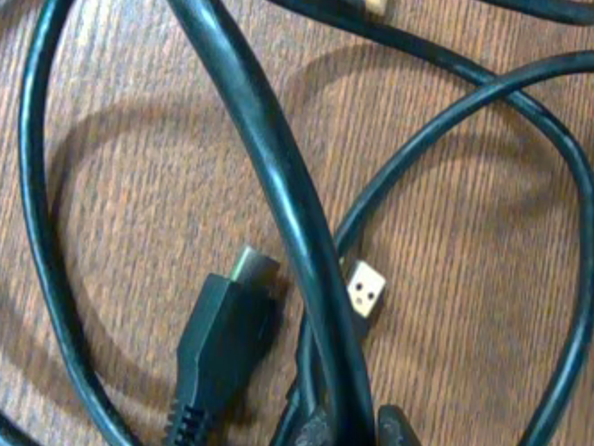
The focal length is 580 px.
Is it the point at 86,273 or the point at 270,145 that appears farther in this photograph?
the point at 86,273

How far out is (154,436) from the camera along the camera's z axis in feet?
0.508

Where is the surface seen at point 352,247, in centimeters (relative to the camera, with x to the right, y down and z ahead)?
(1.6, 0.7, 16.3)

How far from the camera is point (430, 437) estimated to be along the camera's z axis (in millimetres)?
161

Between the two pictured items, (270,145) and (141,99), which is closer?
(270,145)

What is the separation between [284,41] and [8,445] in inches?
4.97

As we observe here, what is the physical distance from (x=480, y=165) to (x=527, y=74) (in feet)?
0.096

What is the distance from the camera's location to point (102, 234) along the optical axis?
158 millimetres

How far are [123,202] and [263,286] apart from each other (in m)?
0.043

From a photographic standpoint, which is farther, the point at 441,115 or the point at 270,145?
the point at 441,115

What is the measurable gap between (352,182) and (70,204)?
75 millimetres

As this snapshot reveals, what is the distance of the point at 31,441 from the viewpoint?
0.150 m

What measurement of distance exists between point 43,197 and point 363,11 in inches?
3.98

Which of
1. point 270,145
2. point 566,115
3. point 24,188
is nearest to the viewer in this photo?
point 270,145

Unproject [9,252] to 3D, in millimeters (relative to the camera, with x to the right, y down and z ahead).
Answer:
(-73, 8, 156)

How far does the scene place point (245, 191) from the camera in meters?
0.163

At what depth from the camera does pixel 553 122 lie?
0.540ft

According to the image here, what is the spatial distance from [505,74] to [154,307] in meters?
0.116

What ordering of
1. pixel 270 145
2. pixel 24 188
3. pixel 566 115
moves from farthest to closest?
1. pixel 566 115
2. pixel 24 188
3. pixel 270 145

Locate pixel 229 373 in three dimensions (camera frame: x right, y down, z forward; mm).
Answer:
(-16, 38, 147)

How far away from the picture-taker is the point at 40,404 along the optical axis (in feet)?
0.504

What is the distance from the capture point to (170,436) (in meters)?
0.144

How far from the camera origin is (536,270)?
16.8 cm
